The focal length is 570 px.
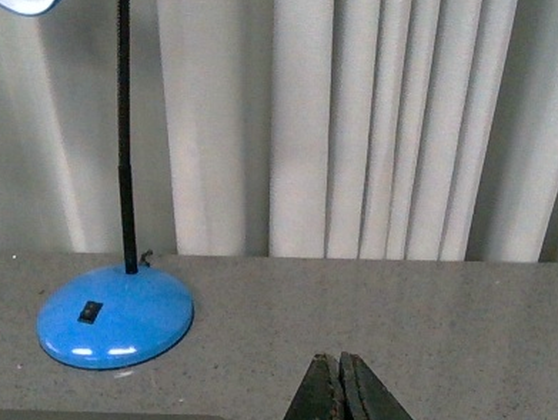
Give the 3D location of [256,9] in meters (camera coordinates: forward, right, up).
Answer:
(0.522, -0.021, 0.180)

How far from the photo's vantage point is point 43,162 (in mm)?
591

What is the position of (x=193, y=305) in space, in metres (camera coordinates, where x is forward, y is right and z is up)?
(0.524, -0.080, -0.089)

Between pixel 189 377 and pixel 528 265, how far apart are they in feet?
1.254

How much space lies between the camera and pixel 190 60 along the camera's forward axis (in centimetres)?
51.2

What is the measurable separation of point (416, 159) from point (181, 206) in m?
0.241

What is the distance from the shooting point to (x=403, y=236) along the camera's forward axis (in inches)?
23.73

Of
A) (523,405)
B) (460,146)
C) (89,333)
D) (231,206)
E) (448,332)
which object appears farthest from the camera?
(231,206)

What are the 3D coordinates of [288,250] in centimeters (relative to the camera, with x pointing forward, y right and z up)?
(61.8, 1.1, -4.5)

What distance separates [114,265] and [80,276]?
5.8 cm

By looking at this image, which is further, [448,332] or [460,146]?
[460,146]

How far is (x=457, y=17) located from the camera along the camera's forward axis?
0.485 m

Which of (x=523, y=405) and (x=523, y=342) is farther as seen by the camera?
(x=523, y=342)

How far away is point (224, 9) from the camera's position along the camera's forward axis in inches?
19.63

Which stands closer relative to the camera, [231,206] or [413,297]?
[413,297]

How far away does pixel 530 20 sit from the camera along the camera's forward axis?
1.698ft

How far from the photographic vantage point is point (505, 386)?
446mm

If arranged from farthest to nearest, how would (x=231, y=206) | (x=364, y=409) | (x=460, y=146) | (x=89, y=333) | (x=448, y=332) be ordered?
(x=231, y=206) > (x=460, y=146) > (x=448, y=332) > (x=89, y=333) > (x=364, y=409)

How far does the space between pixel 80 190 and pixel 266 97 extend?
212 mm

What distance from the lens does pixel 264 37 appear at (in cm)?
53.9

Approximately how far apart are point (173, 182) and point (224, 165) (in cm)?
5.6

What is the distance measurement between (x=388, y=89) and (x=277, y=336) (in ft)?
0.791

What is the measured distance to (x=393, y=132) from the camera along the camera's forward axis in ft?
1.771
